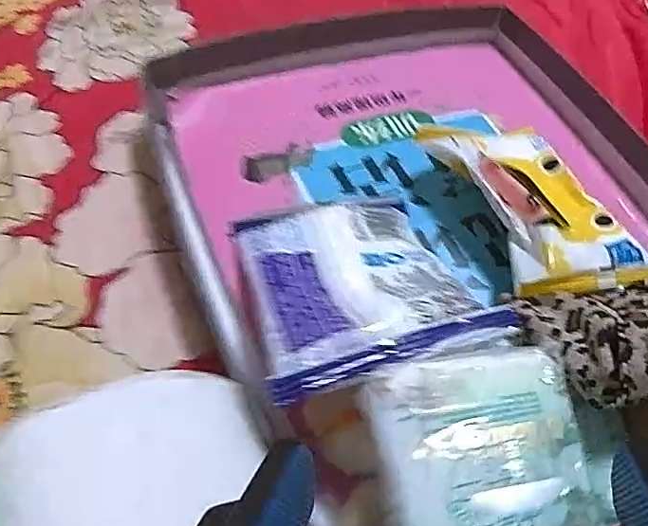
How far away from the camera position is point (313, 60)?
315 mm

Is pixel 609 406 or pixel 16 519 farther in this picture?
pixel 609 406

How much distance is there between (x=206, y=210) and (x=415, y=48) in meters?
0.168

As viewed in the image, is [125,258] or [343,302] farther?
[125,258]

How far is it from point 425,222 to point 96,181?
161mm

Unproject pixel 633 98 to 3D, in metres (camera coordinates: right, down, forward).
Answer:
(0.192, -0.110, 0.325)

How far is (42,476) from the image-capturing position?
4.92 inches

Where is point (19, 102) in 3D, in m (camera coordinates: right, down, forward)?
(-0.193, -0.098, 0.316)

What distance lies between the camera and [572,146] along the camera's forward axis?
29.8cm

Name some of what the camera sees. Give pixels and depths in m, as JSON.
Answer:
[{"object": "tissue pack", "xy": [498, 488], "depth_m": 0.128}, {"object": "tray", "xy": [321, 37], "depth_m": 0.310}]

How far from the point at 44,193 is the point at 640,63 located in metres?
0.387

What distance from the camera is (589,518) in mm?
126

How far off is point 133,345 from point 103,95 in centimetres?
16.8

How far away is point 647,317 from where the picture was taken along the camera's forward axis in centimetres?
16.9

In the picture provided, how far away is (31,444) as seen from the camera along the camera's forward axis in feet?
0.425

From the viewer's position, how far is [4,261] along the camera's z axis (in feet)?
0.797

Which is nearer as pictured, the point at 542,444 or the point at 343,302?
the point at 542,444

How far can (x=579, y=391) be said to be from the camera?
0.169 metres
